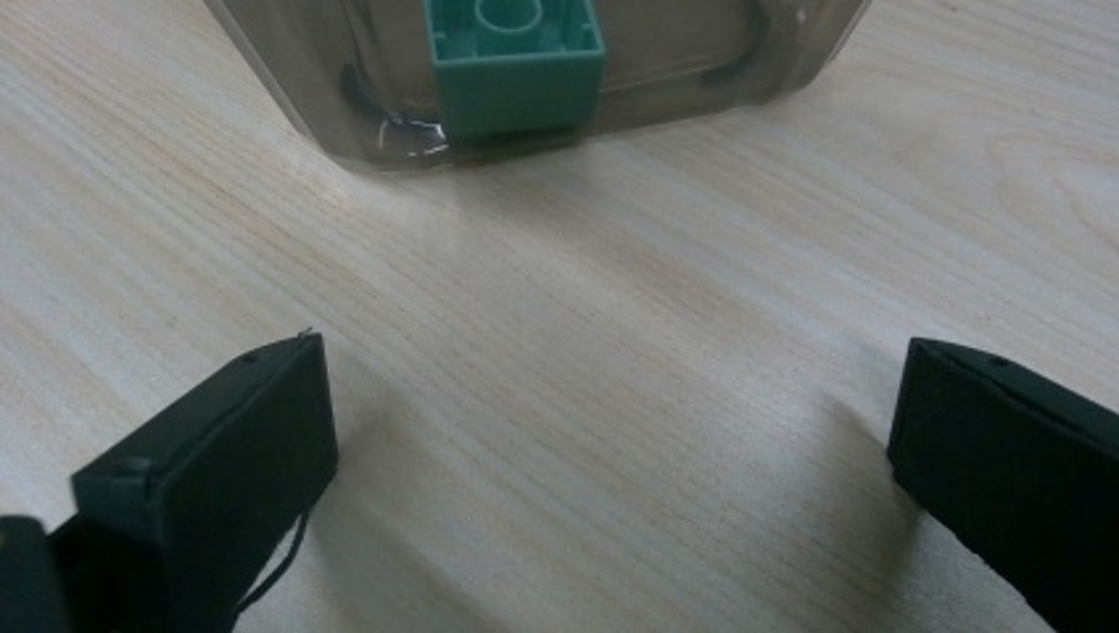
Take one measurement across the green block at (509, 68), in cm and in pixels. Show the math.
True size: about 3.0 cm
Opposite edges: (436, 68), (600, 68)
Apparent size = 600 - 436 = 164 px
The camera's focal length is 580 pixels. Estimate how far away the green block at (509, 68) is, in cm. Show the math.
Depth = focal length * true size / apparent size = 580 * 3.0 / 164 = 10.6 cm
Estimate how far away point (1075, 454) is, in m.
0.058
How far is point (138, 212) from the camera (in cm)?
12.1
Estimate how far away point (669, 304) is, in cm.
11.0
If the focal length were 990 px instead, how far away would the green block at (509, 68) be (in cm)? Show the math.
Depth = focal length * true size / apparent size = 990 * 3.0 / 164 = 18.1 cm
